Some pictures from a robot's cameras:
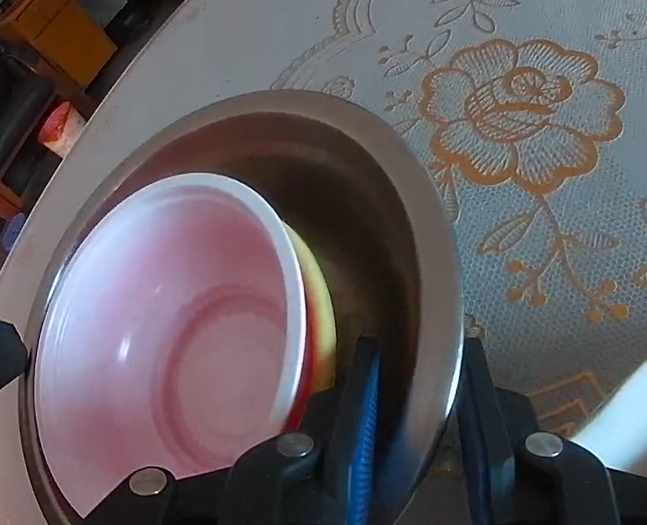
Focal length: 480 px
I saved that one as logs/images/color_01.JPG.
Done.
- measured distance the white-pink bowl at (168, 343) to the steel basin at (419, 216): 4.5 inches
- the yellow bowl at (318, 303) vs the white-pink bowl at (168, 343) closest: the yellow bowl
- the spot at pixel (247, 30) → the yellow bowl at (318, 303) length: 10.6 inches
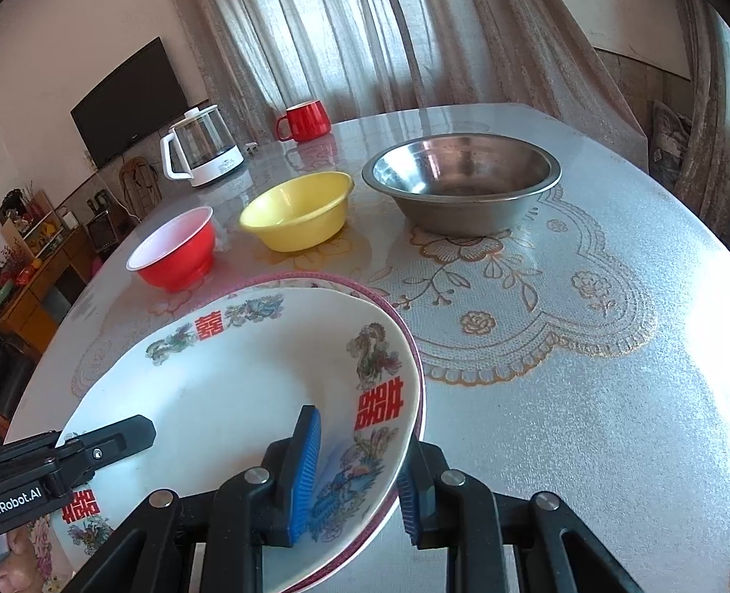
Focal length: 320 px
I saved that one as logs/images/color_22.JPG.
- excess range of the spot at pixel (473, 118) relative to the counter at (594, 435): 17.1 inches
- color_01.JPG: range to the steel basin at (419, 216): 4.6 inches
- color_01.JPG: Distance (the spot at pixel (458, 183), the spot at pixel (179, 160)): 4.3 inches
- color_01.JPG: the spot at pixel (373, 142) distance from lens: 5.3 inches
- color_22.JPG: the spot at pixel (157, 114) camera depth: 61.1 inches
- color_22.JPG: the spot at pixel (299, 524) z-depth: 2.6 inches
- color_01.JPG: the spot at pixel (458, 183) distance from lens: 7.1 inches
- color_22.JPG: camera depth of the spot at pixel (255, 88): 59.3 inches
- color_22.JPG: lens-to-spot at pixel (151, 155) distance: 69.1 inches
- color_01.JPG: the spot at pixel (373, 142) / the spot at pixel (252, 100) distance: 2.2 inches
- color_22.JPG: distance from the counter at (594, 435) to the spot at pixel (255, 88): 80.4 inches
